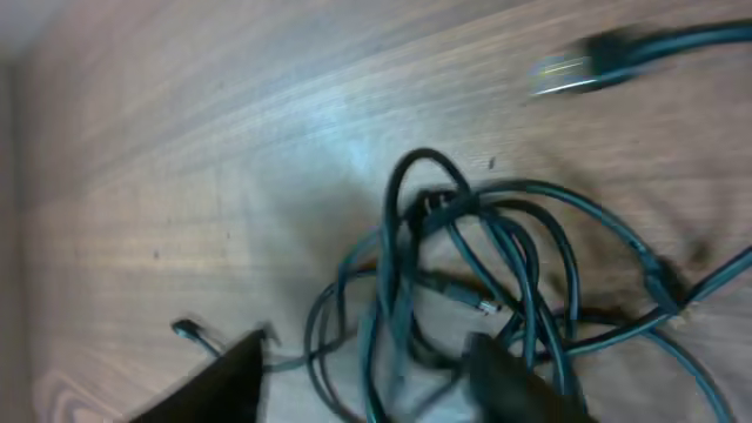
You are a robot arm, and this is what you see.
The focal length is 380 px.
Q1. How much space is there between your fingertips and the knot near <471, 259> (inches)? Return JSON.
A1. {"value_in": 5.5}

